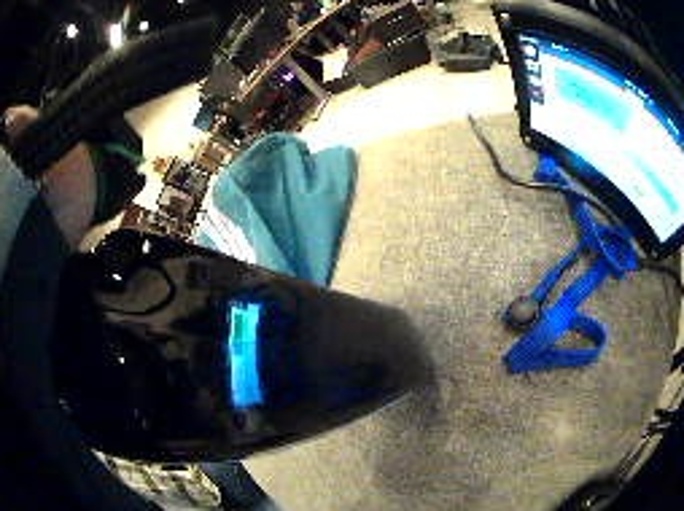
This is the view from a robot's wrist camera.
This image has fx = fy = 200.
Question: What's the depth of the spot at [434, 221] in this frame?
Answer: ~13.9 cm

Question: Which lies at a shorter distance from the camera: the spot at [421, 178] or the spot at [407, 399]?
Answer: the spot at [407, 399]

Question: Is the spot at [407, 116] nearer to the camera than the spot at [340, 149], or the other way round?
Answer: the spot at [340, 149]

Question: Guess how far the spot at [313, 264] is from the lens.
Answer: ~18.5 cm

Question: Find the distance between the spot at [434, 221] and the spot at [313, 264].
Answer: ~11.0 cm

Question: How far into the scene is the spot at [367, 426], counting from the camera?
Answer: ~12.0 cm

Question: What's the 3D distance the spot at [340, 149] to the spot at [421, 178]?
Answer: ~10.6 cm

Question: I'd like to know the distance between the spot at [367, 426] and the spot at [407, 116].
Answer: ~132.7 cm

